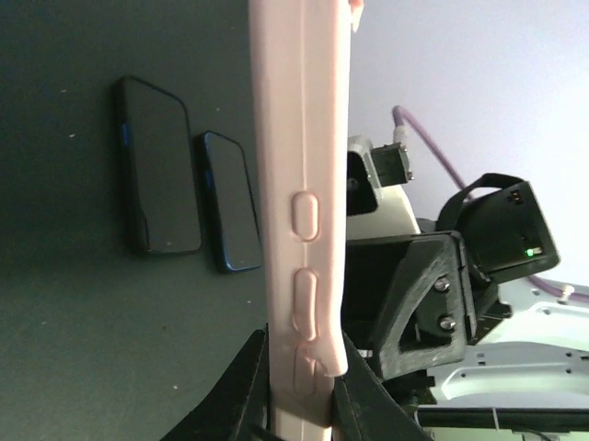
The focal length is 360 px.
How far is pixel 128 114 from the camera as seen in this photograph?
280mm

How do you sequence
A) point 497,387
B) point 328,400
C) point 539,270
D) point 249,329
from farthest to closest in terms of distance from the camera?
point 497,387, point 249,329, point 539,270, point 328,400

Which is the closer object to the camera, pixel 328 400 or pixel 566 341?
pixel 328 400

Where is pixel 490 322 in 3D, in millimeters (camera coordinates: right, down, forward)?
(165, 85, 305)

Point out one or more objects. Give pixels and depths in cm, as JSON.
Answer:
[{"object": "pale pink phone case", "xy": [303, 138], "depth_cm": 5.4}, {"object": "black table", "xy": [84, 322], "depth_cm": 22.9}]

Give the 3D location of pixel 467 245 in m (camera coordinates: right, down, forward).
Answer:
(0.123, 0.016, 0.258)

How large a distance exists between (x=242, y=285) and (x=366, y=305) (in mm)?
204

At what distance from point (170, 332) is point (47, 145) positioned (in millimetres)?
162

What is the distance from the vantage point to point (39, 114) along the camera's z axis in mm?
229

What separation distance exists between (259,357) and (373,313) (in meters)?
0.154

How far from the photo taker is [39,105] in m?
0.231

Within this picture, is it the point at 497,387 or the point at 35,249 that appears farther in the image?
the point at 497,387

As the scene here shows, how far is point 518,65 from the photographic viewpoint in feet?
2.201

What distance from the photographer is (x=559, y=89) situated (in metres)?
0.650

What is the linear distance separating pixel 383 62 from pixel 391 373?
0.753 m

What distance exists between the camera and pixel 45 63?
0.787 feet

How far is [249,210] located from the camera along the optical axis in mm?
417

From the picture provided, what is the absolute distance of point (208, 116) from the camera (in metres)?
0.400
